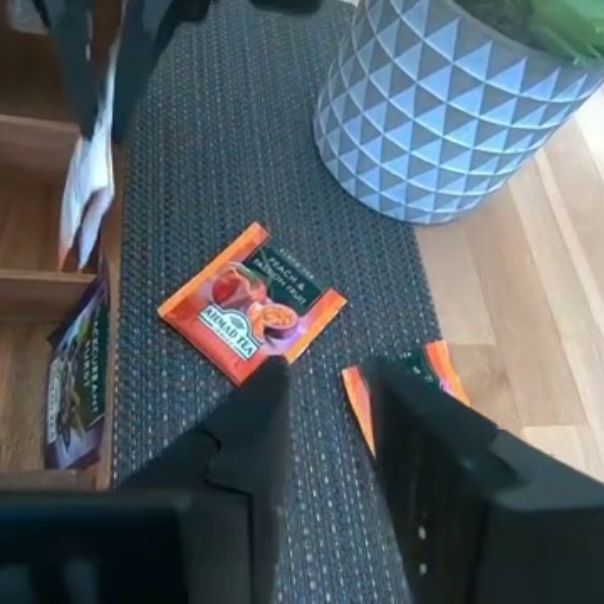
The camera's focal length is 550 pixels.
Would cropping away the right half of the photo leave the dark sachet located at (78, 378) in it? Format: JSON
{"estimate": "yes"}
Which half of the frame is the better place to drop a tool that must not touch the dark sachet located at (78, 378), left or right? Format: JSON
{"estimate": "right"}
